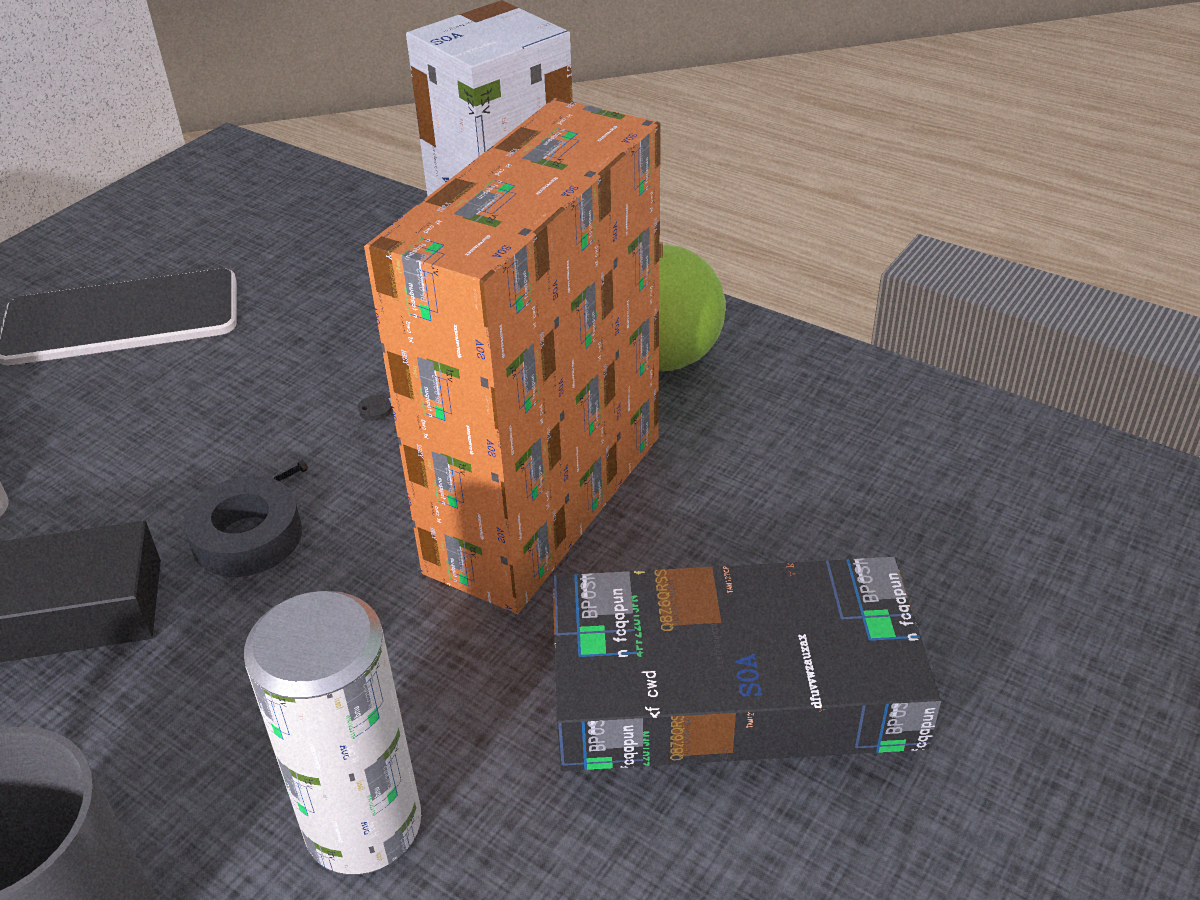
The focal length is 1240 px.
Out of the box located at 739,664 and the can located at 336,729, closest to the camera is the can.
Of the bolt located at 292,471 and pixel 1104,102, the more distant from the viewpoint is pixel 1104,102.
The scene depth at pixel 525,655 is 25.1 in.
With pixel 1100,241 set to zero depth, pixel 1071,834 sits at -76.5 in.
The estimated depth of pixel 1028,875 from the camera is 21.2 in.
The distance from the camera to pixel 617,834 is 22.0 in.
